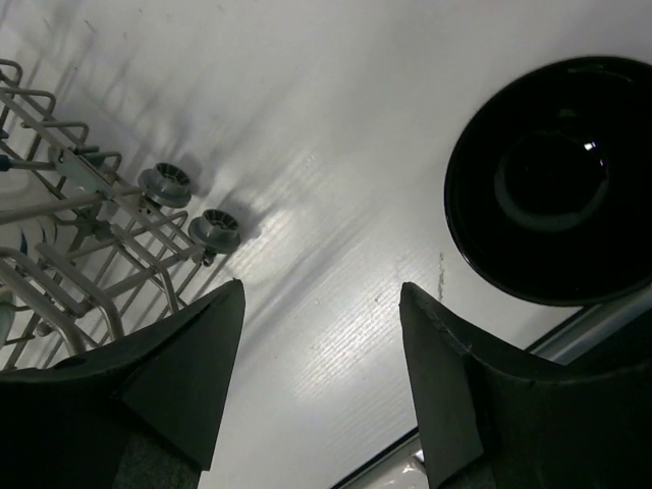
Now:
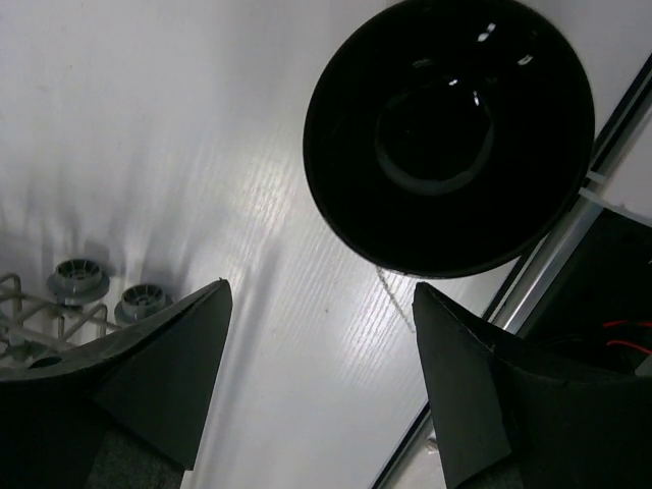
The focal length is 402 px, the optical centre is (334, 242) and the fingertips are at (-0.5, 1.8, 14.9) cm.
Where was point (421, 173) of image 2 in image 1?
[528, 206]
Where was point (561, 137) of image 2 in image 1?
out of view
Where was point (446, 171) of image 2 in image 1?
[550, 211]
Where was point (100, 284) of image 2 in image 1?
[184, 196]
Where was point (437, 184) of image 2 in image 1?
[540, 220]
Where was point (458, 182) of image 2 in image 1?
[562, 224]
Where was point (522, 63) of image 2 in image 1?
out of view
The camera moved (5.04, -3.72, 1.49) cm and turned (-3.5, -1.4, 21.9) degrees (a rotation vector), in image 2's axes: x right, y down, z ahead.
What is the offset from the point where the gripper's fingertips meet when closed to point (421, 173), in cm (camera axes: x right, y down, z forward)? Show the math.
Match in image 1: (528, 206)
Lens distortion: small
Corrected for the turn = (528, 206) rotated by (3.5, 1.4, -21.9) degrees = (510, 107)
Parallax in x = 510 − 421 = 89 px
Pixels from centre = 510 − 334 = 176 px
Depth = (focal length × move right − pixels from centre × move ahead) / parallax = (402 × 5.04 − 176 × 1.49) / 89 = (2026.08 − 262.24) / 89 = 1763.84 / 89 = 19.8 cm
Right of the camera = (x − centre x) × depth / focal length = (421 − 334) × 19.8 / 402 = 4.3 cm
Down from the camera = (y − centre y) × depth / focal length = (173 − 242) × 19.8 / 402 = -3.4 cm
Offset = (right, down, depth) − fingertips = (4.3, -3.4, 19.8) − (-0.5, 1.8, 14.9) = (4.8, -5.2, 4.9) cm
Would the fingertips close on that exact spot? no
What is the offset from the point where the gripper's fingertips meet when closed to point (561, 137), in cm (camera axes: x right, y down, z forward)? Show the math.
Match in image 1: out of view, so can't triangulate
Estimated depth ≈ 15.8 cm
Right of the camera ≈ 9.1 cm
Down from the camera ≈ -4.2 cm
Offset = (right, down, depth) − fingertips = (9.1, -4.2, 15.8) − (-0.5, 1.8, 14.9) = (9.6, -6.0, 0.9) cm
Would the fingertips close on that exact spot? no
